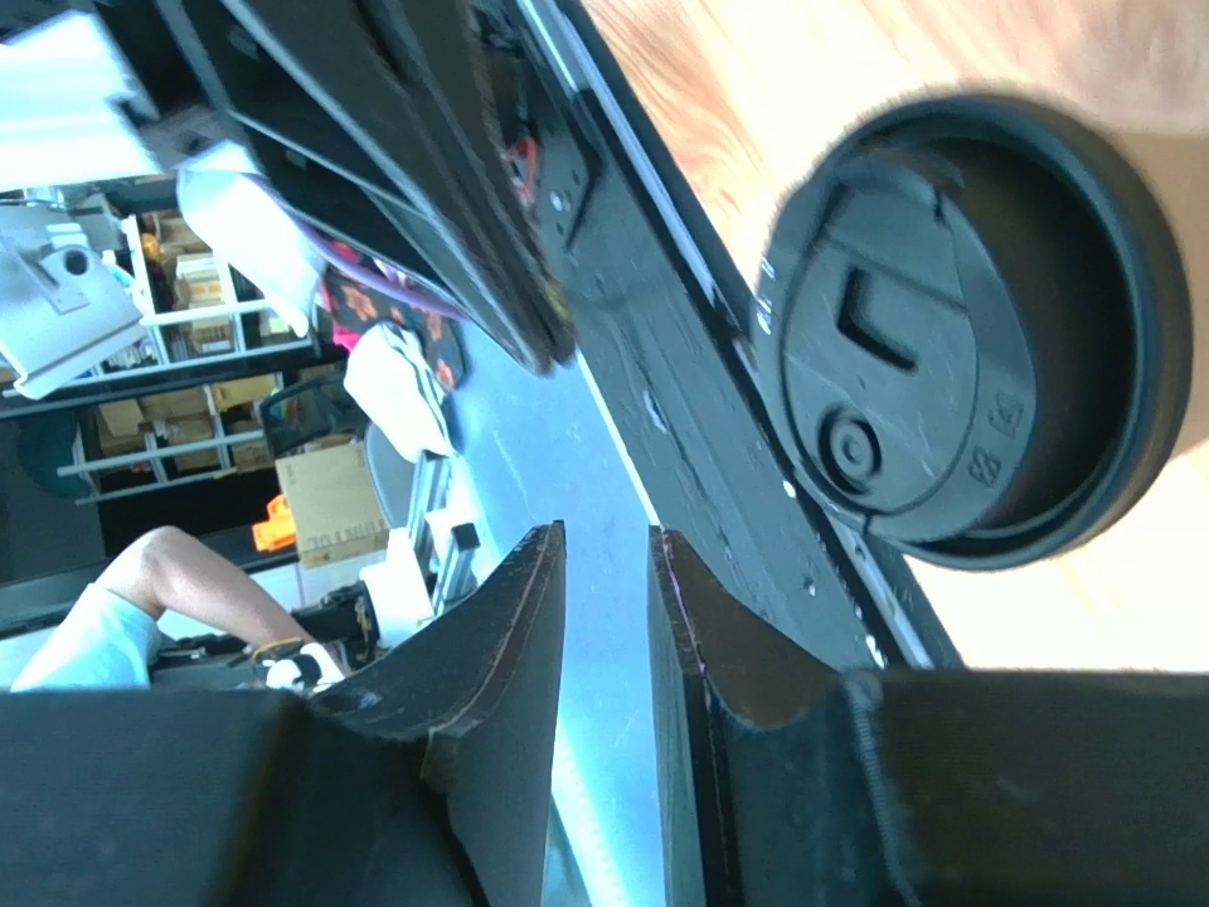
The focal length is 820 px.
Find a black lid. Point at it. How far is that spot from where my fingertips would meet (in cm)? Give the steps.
Where the fingertips would meet: at (602, 544), depth ~ 14.9 cm
Black lid: at (976, 331), depth ~ 12.7 cm
Ahead = object depth - fingertip depth = 12.7 - 14.9 = -2.2 cm
Right of the fingertips ~ 5.9 cm
Down from the fingertips ~ -3.6 cm
Total distance = sqrt(ahead**2 + right**2 + down**2) = sqrt((-2.2)**2 + 5.9**2 + (-3.6)**2) = 7.3 cm
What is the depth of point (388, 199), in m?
0.17
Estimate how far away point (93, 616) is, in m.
1.00
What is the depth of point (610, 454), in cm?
50.9
